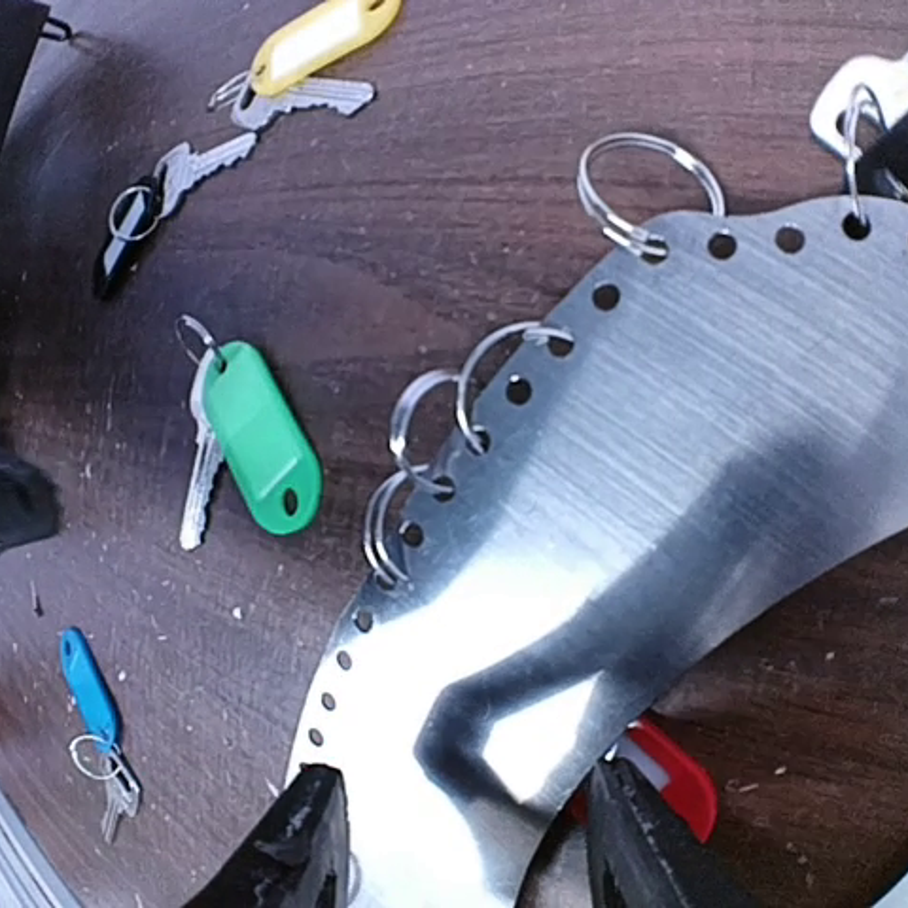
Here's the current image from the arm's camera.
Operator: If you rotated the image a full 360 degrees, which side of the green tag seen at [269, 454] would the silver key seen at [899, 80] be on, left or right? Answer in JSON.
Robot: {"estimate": "right"}
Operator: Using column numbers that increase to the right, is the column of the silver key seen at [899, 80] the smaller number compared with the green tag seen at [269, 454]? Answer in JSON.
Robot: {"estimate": "no"}
